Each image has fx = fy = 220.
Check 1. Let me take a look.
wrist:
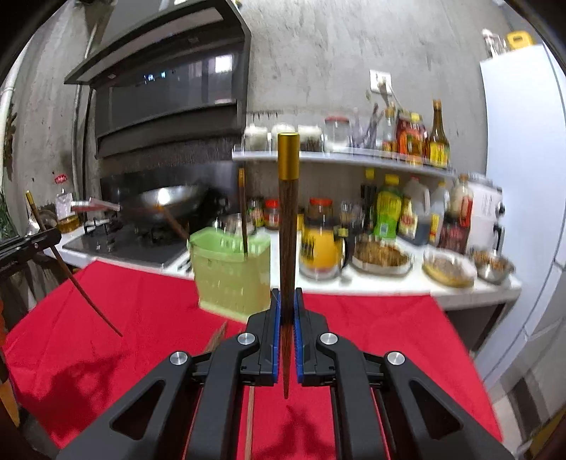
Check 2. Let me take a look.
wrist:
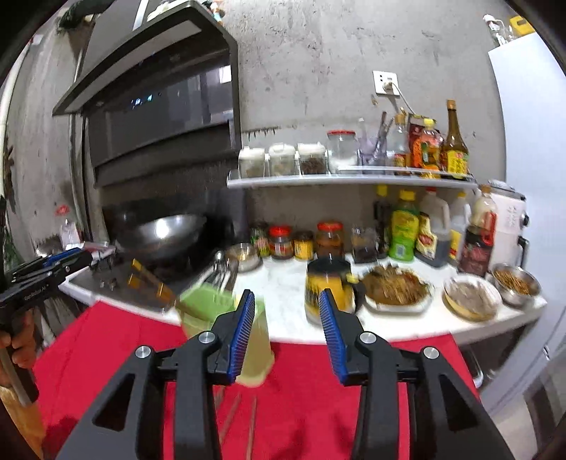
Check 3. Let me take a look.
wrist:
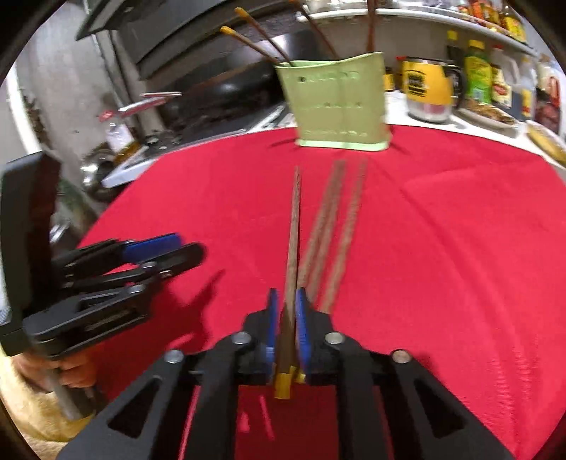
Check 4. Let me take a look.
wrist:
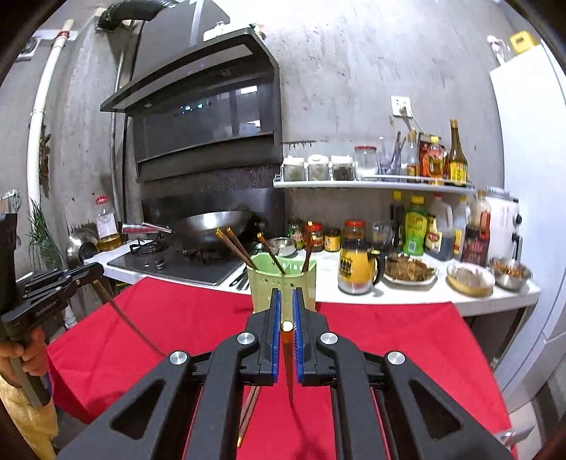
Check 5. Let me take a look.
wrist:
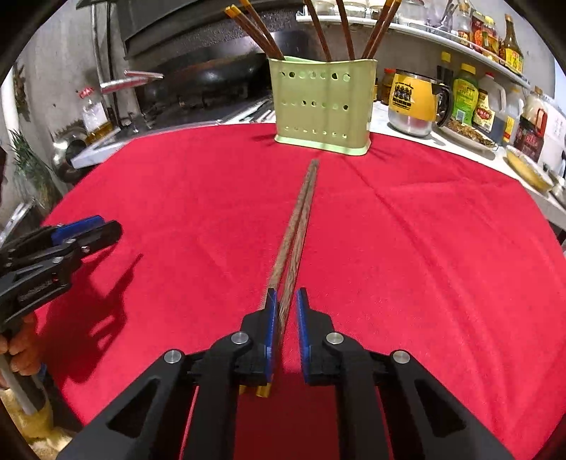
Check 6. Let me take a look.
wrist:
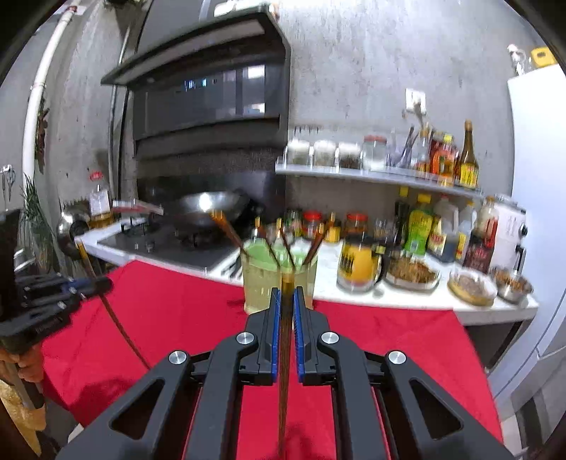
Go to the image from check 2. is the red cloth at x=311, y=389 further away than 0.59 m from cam Nope
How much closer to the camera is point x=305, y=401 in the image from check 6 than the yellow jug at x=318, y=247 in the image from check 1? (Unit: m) 0.213 m
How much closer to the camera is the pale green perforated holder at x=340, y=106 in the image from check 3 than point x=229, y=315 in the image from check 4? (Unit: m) 0.259 m
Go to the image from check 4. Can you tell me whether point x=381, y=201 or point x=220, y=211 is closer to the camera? Point x=381, y=201
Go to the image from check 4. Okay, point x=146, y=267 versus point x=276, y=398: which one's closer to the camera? Point x=276, y=398
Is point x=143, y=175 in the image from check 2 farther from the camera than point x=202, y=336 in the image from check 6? Yep
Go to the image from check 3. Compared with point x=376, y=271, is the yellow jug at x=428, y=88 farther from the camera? Yep
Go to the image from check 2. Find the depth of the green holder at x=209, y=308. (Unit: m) 0.365 m
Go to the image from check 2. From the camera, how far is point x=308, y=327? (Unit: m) 0.441 m
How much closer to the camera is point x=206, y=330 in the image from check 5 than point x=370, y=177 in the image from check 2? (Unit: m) 0.419 m
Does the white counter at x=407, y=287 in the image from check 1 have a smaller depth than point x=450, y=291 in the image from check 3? Nope
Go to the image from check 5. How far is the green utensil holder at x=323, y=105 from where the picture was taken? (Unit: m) 0.238 m
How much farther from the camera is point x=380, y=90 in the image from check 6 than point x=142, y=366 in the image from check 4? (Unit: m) 0.329 m
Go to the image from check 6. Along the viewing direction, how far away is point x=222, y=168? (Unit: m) 0.908 m
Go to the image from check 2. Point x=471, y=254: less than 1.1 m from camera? Yep
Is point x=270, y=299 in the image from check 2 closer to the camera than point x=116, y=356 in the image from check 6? Nope
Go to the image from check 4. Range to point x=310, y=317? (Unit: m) 0.093 m
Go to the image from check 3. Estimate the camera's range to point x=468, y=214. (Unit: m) 0.151 m
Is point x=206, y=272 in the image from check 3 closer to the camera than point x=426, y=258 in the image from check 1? Yep
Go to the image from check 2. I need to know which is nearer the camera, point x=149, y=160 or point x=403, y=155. Point x=403, y=155
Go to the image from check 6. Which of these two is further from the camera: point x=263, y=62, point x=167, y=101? Point x=167, y=101
